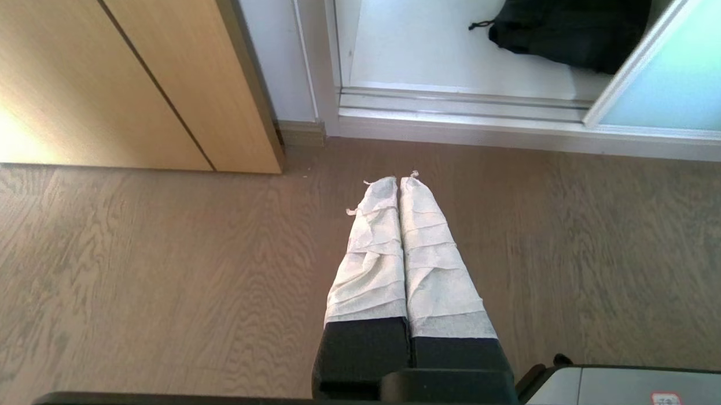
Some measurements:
depth of the spot at pixel <246, 89>
A rough figure will do. Write numbers in words. Answer: six hundred fourteen millimetres
Work out whether the spot at pixel <197, 121> or the spot at pixel <695, 212> is the more distant one. Answer: the spot at pixel <695, 212>
What's the depth of the wood floor at <161, 274> in this frame? A rough figure will do. Write numbers in words. Answer: seven hundred seventy-six millimetres
The spot at pixel <514, 31> is how far from the camera? A rough figure will do. Write numbers in words. Answer: nine hundred forty-four millimetres
How much is the distance from the spot at pixel <514, 31> to the wood floor at <161, 274>? A rough figure will do. Write numbers in words. Answer: nine hundred ninety-six millimetres
what is distance between the spot at pixel <695, 212> and the spot at pixel <246, 89>
A rough figure will do. Write numbers in words. Answer: nine hundred eighty-six millimetres
Is the spot at pixel <40, 131> more in the foreground than the spot at pixel <514, 21>? Answer: yep
